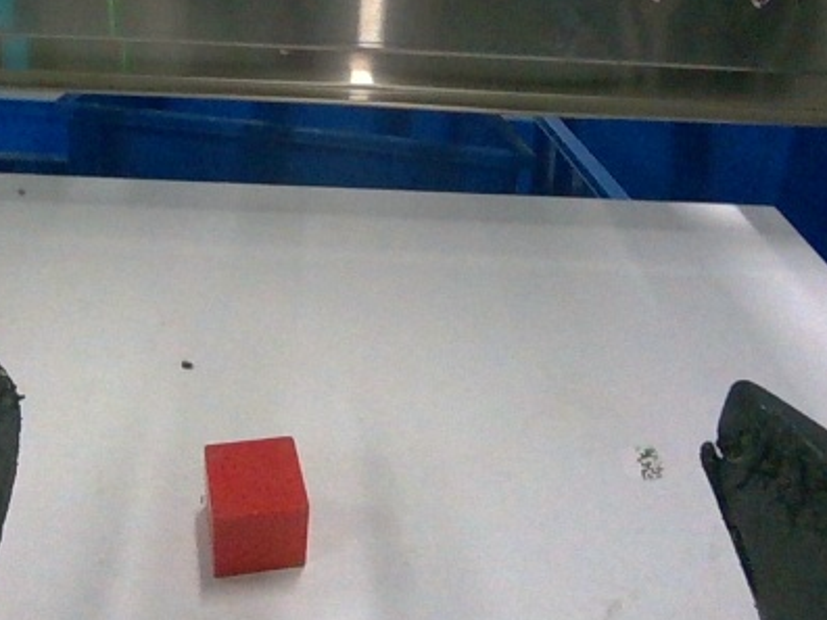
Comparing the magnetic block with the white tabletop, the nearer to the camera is the magnetic block.
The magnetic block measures 0.04 m across.
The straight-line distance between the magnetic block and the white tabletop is 0.21 m.
